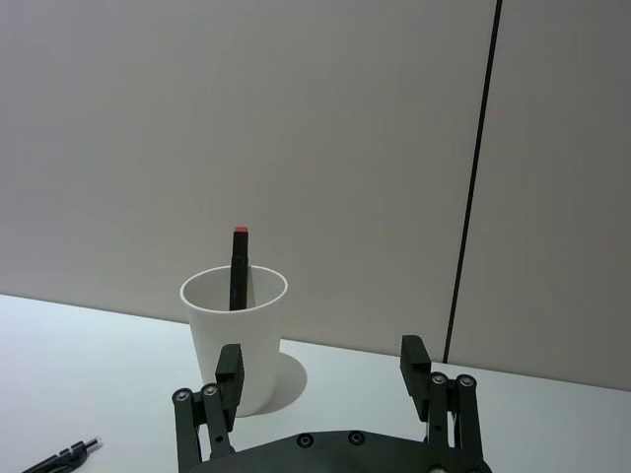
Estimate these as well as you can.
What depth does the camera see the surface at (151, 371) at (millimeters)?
Approximately 390 millimeters

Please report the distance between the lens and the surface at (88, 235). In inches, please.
Approximately 18.3 inches

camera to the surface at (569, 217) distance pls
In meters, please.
Approximately 0.330 meters

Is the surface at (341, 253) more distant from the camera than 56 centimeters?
No

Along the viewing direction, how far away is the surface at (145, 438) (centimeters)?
Approximately 32.0 centimeters

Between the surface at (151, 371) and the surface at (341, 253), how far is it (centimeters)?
Approximately 22.6 centimeters

